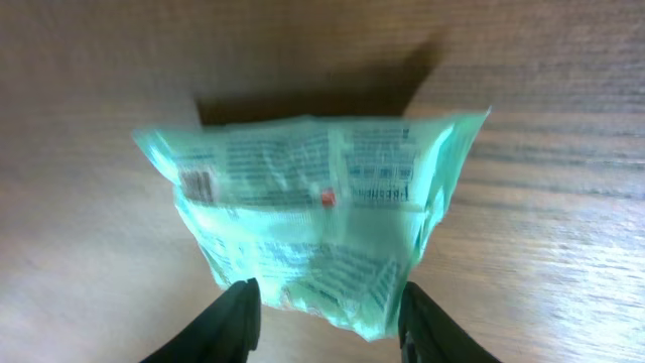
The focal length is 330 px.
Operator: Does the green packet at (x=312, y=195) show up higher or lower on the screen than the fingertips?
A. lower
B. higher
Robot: B. higher
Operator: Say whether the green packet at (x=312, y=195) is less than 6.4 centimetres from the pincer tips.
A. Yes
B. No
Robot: A. Yes
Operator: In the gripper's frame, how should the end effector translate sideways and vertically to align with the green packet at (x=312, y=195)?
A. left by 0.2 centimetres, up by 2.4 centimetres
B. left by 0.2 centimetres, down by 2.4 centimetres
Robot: A. left by 0.2 centimetres, up by 2.4 centimetres
